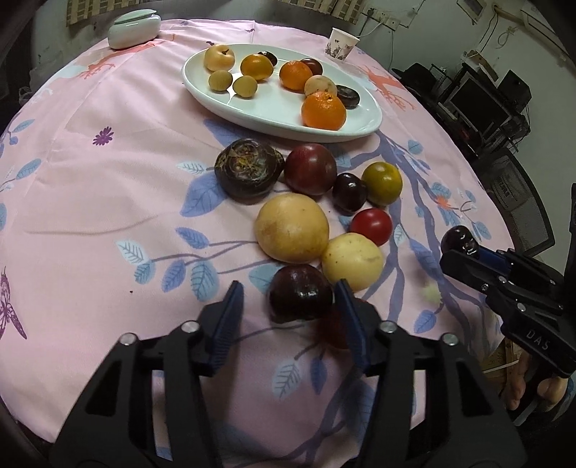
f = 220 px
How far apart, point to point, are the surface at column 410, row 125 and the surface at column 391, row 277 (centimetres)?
About 30.8 centimetres
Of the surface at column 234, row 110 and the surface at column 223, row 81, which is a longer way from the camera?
The surface at column 223, row 81
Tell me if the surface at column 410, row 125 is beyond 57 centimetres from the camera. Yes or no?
No
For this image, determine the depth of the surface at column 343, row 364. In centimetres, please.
About 10.8 centimetres
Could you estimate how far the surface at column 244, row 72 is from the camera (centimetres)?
About 22.5 centimetres
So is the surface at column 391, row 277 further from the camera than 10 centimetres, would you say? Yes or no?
Yes
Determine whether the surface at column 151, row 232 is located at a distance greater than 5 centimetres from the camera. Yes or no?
Yes
